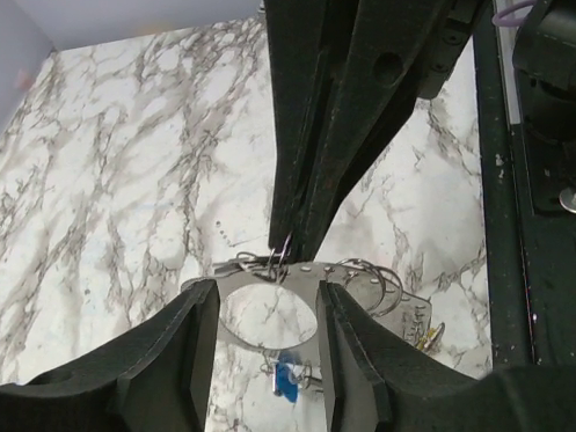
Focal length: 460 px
the spot at [289, 145] distance from viewpoint ... 14.4 centimeters
camera range to the spot at [62, 278] ... 52.6 centimeters
d(the spot at [362, 350], the spot at [14, 43]) ... 89.2 centimeters
farthest of the spot at [400, 109] and the spot at [198, 114] ... the spot at [198, 114]
real distance the spot at [62, 278] to the spot at [289, 145] ... 47.5 centimeters
the spot at [362, 350] camera distance ... 8.9 centimeters
camera-to-spot at [181, 71] distance ... 67.9 centimeters
